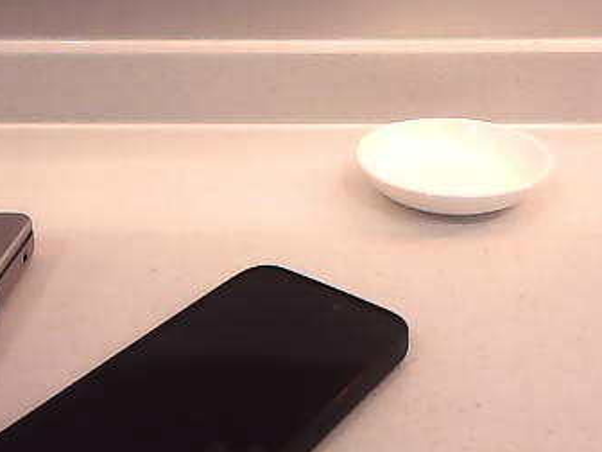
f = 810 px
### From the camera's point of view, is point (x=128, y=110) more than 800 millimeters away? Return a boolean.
False

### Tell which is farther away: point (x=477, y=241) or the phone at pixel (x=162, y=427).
Point (x=477, y=241) is further.

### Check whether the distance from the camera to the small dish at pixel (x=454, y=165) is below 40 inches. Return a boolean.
True

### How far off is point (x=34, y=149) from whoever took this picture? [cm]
The depth is 49.4 centimeters.

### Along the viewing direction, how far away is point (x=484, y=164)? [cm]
I'd say 44.7 centimeters.

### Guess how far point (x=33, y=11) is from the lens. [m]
0.510 meters or so.

